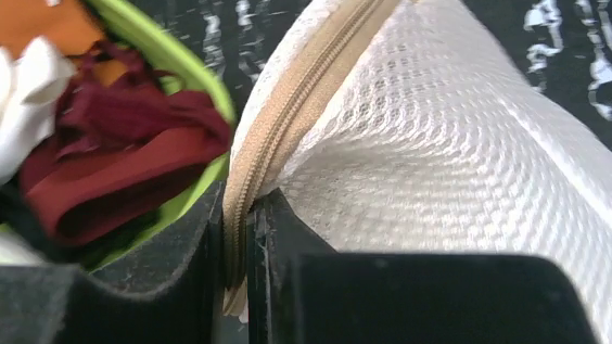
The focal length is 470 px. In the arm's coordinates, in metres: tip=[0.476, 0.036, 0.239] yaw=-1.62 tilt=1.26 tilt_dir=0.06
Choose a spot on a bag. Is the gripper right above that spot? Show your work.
Bag: at (422, 160)
Going straight down, the gripper lands at: (351, 256)
Offset right in the picture ≈ 0.057 m
Offset up in the picture ≈ 0.008 m
Picture right, in the arm's axes = (cos(yaw), sin(yaw)) = (cos(-1.62), sin(-1.62)) = (-0.049, -0.999)
Picture up, in the arm's axes = (-sin(yaw), cos(yaw)) = (0.999, -0.049)
Move = offset right * picture right + offset up * picture up = 0.057 * (-0.049, -0.999) + 0.008 * (0.999, -0.049) = (0.005, -0.057) m
New position = tip + move = (0.476, 0.036) + (0.005, -0.057) = (0.481, -0.021) m
Length of the move = sqrt(0.005^2 + (-0.057)^2) = 0.057 m
Lined up (within 0.02 m)? 0.057 >= 0.02, so no
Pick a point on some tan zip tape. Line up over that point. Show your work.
Tan zip tape: at (285, 119)
Going straight down, the gripper lands at: (351, 256)
Offset right in the picture ≈ 0.025 m (as if seen from straight overhead; perspective puts the point's pixel left of the landing spot)
Offset up in the picture ≈ 0.007 m
Picture right, in the arm's axes = (cos(yaw), sin(yaw)) = (cos(-1.62), sin(-1.62)) = (-0.049, -0.999)
Picture up, in the arm's axes = (-sin(yaw), cos(yaw)) = (0.999, -0.049)
Move = offset right * picture right + offset up * picture up = 0.025 * (-0.049, -0.999) + 0.007 * (0.999, -0.049) = (0.006, -0.025) m
New position = tip + move = (0.476, 0.036) + (0.006, -0.025) = (0.482, 0.011) m
Length of the move = sqrt(0.006^2 + (-0.025)^2) = 0.026 m
Lined up before moving (within 0.02 m)? 0.026 >= 0.02, so no
